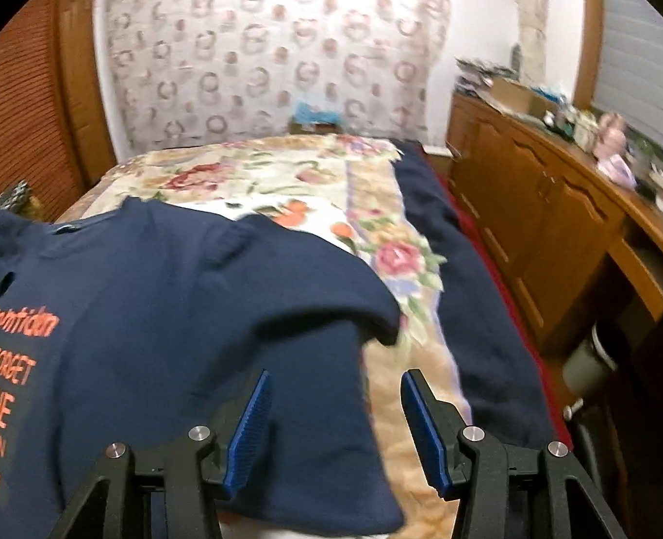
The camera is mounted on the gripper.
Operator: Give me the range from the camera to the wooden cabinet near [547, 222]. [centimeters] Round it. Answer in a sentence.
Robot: From the lens, the wooden cabinet near [547, 222] is about 98 cm away.
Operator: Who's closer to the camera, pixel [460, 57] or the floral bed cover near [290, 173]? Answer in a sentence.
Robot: In this photo, of pixel [460, 57] and the floral bed cover near [290, 173], the one closer to the camera is the floral bed cover near [290, 173].
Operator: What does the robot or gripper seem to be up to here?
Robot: Handling or folding a shirt
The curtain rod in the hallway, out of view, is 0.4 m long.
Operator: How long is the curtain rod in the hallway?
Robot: The hallway curtain rod is 0.4 m long.
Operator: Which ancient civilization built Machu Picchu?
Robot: The Inca
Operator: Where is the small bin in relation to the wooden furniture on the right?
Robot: The bin is on the floor next to the wooden cabinet.
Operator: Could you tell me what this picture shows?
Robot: Two black gripper fingers with blue pads reach toward a navy shirt spread on a floral-covered surface in a room with wooden furniture.
